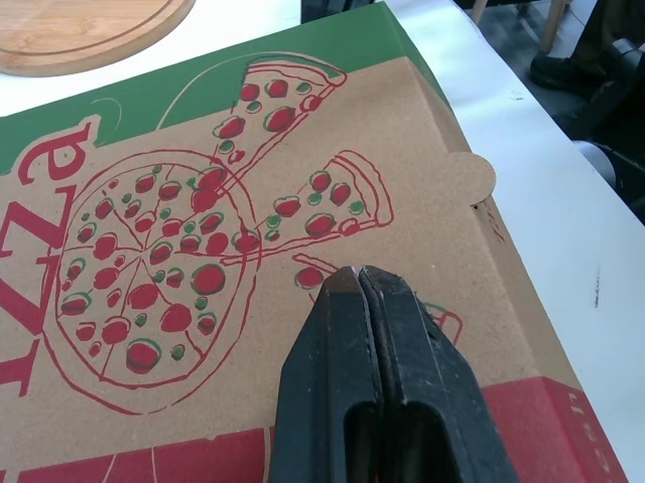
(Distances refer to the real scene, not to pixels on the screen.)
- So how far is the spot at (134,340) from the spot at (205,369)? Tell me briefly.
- It comes to 2.7 cm.
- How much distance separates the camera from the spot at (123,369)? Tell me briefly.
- 11.2 cm or so.
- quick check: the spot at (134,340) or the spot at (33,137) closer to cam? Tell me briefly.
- The spot at (134,340), it seems.
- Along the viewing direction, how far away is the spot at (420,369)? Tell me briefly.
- 6.2 cm.
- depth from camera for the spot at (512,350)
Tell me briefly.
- That's 8.7 cm.
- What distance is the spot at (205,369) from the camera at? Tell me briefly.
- About 10.6 cm.
